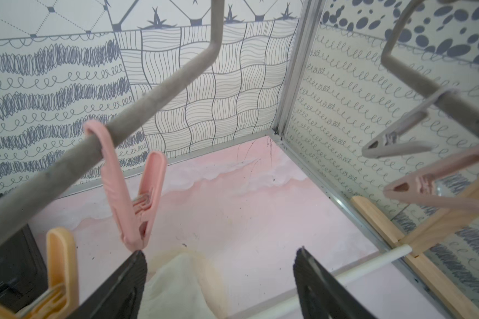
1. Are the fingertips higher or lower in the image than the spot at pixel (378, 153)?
In the image, the fingertips appear lower than the spot at pixel (378, 153).
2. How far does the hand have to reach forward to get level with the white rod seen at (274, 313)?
Something like 7.6 centimeters.
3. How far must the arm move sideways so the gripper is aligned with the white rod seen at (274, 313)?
7.6 centimeters to the right, roughly.
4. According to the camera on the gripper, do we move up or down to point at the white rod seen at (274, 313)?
The gripper should go down.
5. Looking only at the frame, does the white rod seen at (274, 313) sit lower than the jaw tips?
Yes.
